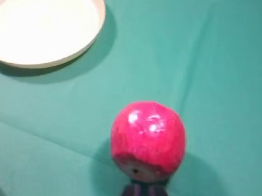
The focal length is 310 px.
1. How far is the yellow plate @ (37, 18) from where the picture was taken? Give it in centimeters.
Around 45.6 centimeters
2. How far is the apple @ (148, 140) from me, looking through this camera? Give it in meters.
Around 0.281 meters
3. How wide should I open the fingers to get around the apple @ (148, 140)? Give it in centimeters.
Around 7.2 centimeters
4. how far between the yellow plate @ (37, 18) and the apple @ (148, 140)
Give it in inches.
Around 11.2 inches
